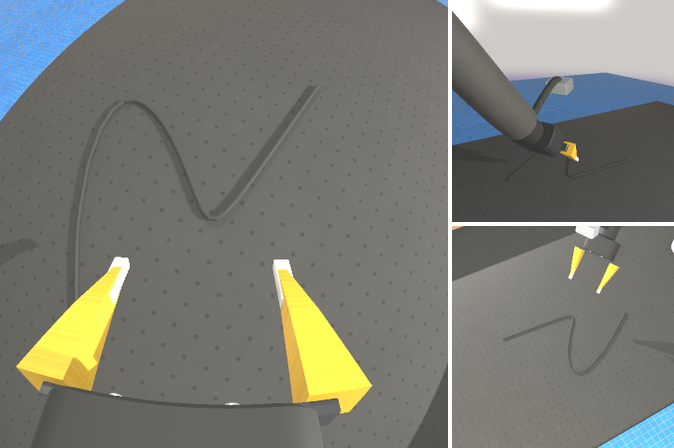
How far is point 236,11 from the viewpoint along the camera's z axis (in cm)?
34.4

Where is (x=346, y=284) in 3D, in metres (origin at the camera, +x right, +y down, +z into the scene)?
(0.113, 0.056, 0.236)

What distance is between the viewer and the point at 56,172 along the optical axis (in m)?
0.264

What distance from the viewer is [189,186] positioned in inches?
10.12

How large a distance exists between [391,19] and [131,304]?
2.070 feet

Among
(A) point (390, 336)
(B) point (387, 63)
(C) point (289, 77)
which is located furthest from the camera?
(B) point (387, 63)

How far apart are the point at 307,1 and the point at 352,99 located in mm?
243

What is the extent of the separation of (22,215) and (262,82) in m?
0.313

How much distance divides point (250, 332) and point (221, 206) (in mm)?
114

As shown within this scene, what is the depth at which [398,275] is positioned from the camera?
238mm

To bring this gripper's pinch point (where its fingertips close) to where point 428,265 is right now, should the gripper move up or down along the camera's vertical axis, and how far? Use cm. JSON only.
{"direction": "down", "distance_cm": 2.3}

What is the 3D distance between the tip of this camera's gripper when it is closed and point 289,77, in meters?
0.267

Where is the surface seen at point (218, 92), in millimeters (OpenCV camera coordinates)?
(-6, -148, 293)

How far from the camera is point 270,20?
0.339 meters

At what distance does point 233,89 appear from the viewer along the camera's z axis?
11.59 inches

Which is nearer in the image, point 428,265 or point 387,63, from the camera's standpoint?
point 428,265

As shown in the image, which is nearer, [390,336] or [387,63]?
[390,336]

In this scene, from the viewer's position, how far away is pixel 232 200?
253mm

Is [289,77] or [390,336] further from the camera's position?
[289,77]

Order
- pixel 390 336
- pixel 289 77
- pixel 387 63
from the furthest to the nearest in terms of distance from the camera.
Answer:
pixel 387 63 → pixel 289 77 → pixel 390 336

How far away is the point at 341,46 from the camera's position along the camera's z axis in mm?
326

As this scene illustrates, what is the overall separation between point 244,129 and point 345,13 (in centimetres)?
33.8

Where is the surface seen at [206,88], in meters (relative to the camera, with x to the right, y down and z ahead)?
(-0.020, -0.156, 0.295)

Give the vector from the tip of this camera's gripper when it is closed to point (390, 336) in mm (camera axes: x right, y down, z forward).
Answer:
(174, 87, 70)

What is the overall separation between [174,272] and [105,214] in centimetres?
8.9

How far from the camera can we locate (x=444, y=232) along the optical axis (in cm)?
25.1
